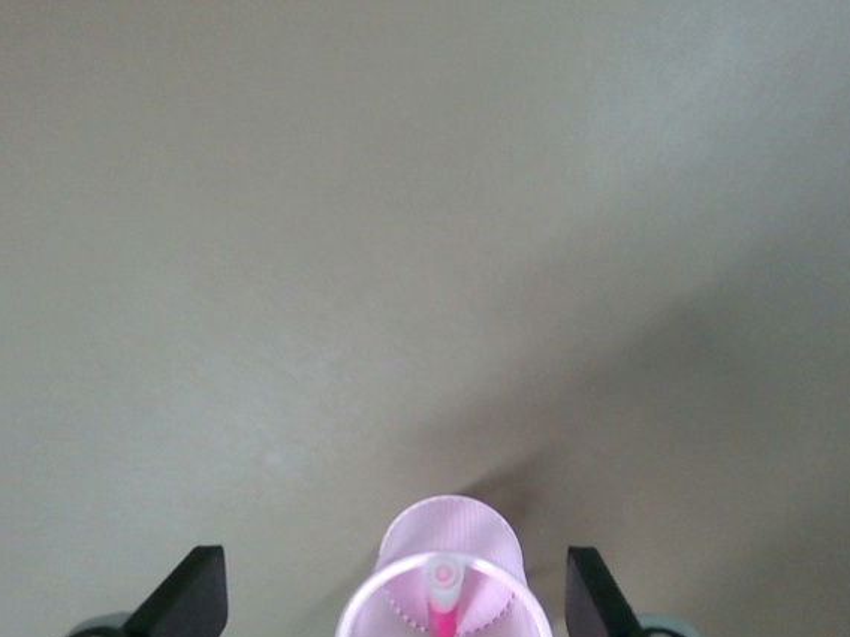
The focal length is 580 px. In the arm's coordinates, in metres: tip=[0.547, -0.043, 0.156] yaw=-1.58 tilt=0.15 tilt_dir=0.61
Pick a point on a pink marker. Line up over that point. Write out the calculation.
Pink marker: at (445, 568)
Where the gripper would land: (443, 484)
Error right in the image: about 0.007 m
Error up in the image: about -0.023 m
Image right, in the arm's axes = (cos(yaw), sin(yaw)) = (cos(-1.58), sin(-1.58)) = (-0.009, -1.000)
Image up, in the arm's axes = (-sin(yaw), cos(yaw)) = (1.000, -0.009)
Move = error right * image right + error up * image up = 0.007 * (-0.009, -1.000) + (-0.023) * (1.000, -0.009) = (-0.023, -0.007) m
Goal = tip + move = (0.547, -0.043) + (-0.023, -0.007) = (0.524, -0.050) m
Distance to move = sqrt((-0.023)^2 + (-0.007)^2) = 0.024 m
Lined up already (within 0.02 m)? 0.024 >= 0.02, so no
